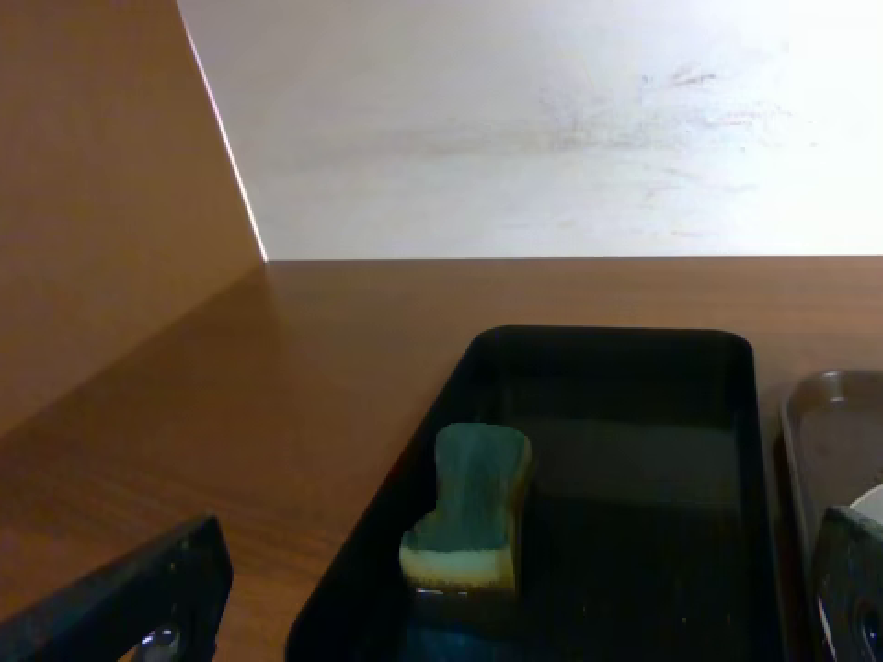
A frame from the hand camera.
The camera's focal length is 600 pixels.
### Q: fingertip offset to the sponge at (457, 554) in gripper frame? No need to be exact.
left 31 mm, then down 141 mm, then forward 131 mm

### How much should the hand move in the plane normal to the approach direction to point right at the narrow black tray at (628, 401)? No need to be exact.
right 70 mm, then down 148 mm

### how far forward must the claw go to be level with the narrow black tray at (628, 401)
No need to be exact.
around 273 mm

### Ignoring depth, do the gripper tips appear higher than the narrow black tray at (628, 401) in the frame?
no

